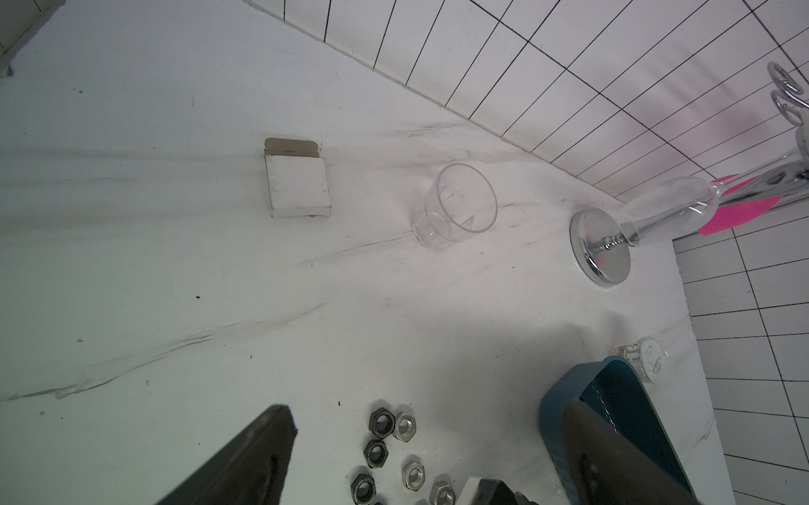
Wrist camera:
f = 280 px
the black nut at [375, 451] relative to gripper:
left by 4.1 cm, down by 20.9 cm, forward by 10.9 cm
